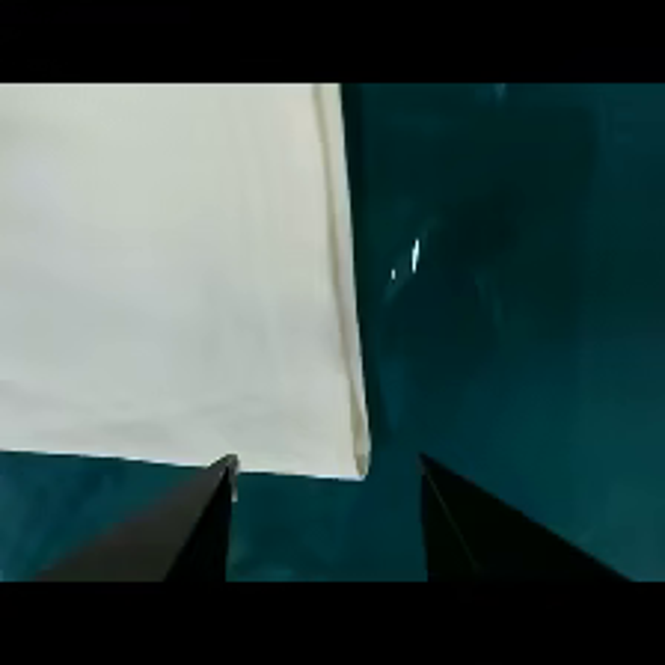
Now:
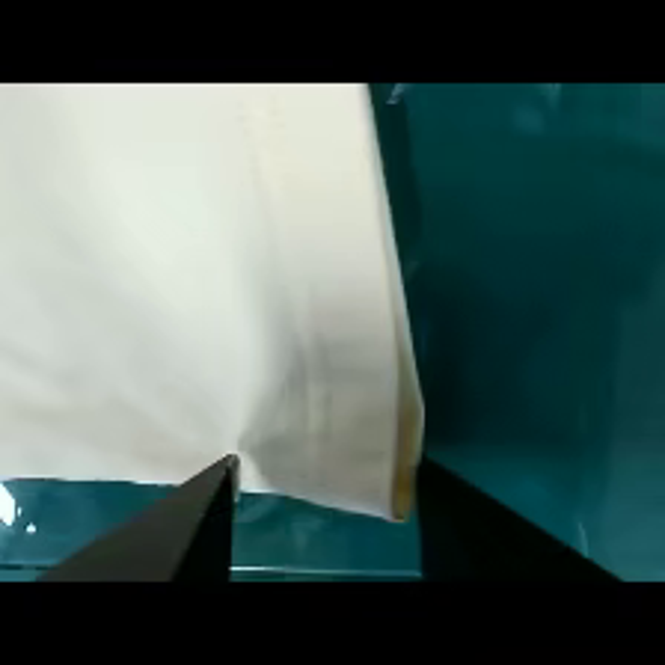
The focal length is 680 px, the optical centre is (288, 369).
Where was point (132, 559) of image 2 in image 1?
on the gripper
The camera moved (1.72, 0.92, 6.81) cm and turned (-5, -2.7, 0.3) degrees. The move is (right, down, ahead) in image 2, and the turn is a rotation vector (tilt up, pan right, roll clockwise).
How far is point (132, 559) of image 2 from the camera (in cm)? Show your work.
Same point in image 1: it moves with the camera, so can't triangulate
Estimated depth ≈ 11.0 cm
